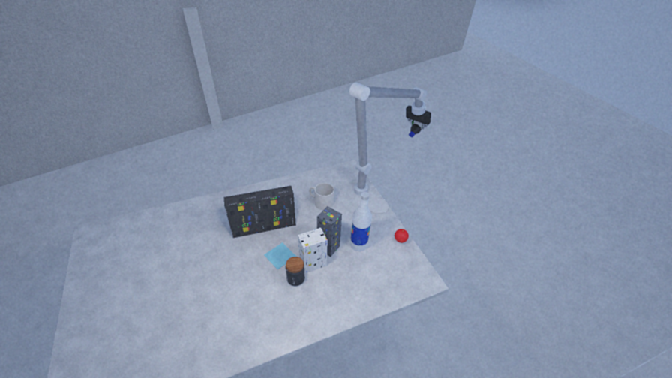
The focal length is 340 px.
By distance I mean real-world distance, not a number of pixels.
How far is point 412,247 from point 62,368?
1297 mm

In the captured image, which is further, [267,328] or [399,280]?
[399,280]

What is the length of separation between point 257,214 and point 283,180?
37.7 centimetres

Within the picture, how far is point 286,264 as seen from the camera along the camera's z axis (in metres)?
1.251

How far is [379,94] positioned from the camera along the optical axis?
1.339 m

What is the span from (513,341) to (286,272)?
163.7 cm

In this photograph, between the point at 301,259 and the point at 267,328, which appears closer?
the point at 267,328

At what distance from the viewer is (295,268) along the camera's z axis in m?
1.238

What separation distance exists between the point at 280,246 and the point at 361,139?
0.573 m

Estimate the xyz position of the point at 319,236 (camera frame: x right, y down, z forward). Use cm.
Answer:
(-6.1, 18.0, 126.9)

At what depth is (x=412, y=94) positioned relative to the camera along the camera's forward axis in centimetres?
154.9

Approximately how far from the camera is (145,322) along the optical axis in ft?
3.866

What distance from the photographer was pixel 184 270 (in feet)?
4.387

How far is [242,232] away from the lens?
4.766ft

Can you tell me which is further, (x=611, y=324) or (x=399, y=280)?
(x=611, y=324)

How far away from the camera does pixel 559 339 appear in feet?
6.857

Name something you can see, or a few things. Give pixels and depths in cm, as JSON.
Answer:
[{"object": "box", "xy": [260, 211], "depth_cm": 140.0}, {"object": "tile", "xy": [279, 255], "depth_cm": 140.2}, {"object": "bottle", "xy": [361, 225], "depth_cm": 131.8}, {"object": "mug", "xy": [323, 199], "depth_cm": 155.2}]

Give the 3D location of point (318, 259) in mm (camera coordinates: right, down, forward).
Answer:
(-69, 279, 1321)
